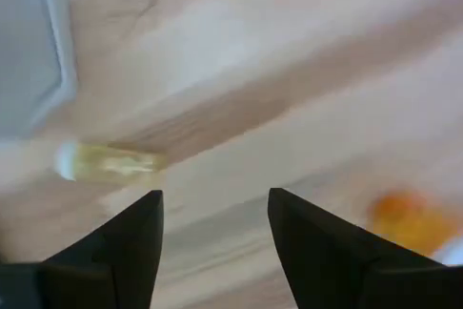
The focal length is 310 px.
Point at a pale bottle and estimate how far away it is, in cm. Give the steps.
Location: (107, 161)
Edges: (55, 159), (160, 169)
Size in the image = √((160 - 55)² + (169 - 159)²) = 105 px
True size ≈ 7.9 cm
Distance from the camera = focal length · true size / size in the image = 310 · 7.9 / 105 = 23.3 cm
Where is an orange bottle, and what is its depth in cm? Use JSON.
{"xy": [412, 219], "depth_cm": 20.8}
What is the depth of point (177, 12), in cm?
20.2
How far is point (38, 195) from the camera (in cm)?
23.6
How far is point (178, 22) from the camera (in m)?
0.20
